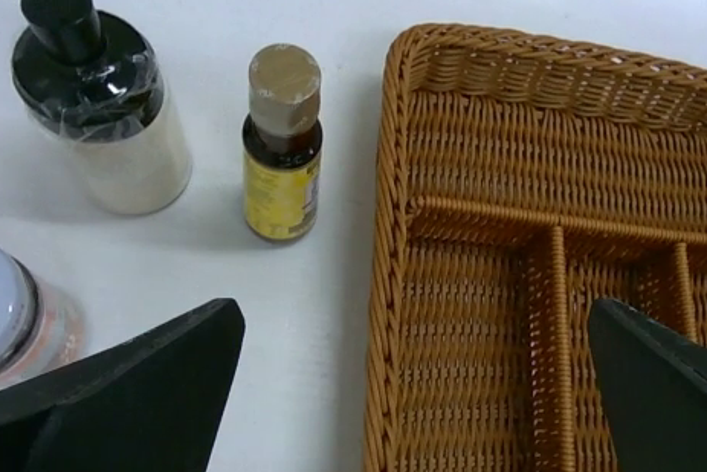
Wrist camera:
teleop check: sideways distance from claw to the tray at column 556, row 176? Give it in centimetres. 9.3 cm to the right
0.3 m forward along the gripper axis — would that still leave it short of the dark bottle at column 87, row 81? no
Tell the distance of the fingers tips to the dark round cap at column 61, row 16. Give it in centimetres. 19.0 cm
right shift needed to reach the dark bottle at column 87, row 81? no
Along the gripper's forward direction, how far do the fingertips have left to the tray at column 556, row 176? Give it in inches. 8.8 in
